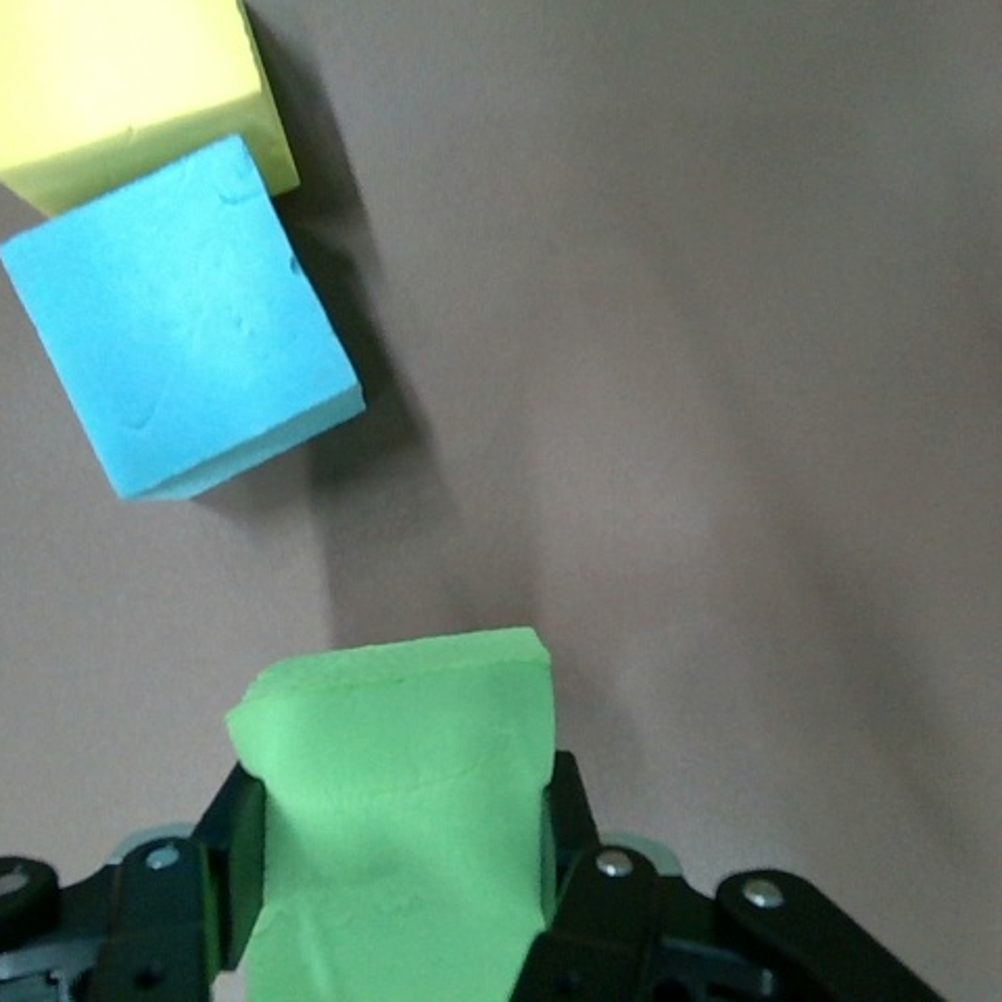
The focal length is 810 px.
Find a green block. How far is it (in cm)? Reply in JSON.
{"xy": [403, 756], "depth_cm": 13.7}
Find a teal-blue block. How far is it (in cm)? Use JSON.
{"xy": [168, 297], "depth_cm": 17.6}
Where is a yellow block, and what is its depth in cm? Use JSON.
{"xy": [88, 92], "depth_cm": 17.3}
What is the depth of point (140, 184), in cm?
17.5
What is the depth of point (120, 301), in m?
0.175
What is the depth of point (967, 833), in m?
0.252
